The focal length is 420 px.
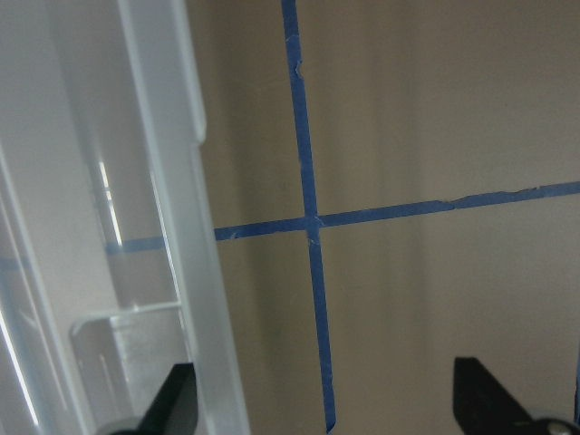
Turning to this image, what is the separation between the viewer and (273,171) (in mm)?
317

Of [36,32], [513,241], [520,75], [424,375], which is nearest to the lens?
[36,32]

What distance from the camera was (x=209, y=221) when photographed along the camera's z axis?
322 millimetres

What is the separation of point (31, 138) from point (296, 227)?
7.93 inches

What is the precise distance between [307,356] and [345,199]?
141 mm

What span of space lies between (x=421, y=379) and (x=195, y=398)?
0.949ft

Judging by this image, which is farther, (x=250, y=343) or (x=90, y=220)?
(x=250, y=343)

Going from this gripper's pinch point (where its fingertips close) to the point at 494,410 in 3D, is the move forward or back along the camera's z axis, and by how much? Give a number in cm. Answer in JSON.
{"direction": "back", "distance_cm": 4.3}

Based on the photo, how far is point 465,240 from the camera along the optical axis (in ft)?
1.133

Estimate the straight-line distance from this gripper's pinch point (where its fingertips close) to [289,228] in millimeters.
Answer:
178

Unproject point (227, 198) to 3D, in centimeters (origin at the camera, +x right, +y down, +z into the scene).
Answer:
(-5.2, -1.2, 31.9)

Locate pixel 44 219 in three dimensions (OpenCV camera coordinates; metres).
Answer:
(-0.186, 0.004, 0.310)

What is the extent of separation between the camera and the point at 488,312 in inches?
14.34

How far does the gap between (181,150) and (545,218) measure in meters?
0.297

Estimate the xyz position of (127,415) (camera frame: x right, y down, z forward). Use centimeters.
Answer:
(-14.4, 17.2, 35.8)

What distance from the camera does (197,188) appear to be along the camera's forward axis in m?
0.315

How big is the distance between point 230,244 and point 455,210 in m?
0.182

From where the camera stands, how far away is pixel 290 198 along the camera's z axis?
1.062 feet

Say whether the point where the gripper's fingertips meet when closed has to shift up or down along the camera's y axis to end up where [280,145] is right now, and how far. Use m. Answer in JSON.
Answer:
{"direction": "up", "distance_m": 0.112}

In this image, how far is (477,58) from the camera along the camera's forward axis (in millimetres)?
309

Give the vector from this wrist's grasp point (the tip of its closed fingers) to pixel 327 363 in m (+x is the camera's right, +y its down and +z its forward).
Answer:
(0.017, 0.070, 0.204)

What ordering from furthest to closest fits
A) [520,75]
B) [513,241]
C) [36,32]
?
[513,241] → [520,75] → [36,32]

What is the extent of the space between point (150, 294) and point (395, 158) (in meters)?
0.220

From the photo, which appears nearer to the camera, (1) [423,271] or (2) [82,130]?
(2) [82,130]

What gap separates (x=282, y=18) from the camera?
0.290 m

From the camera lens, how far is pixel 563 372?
1.271 ft

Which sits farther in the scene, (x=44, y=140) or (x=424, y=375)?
(x=424, y=375)
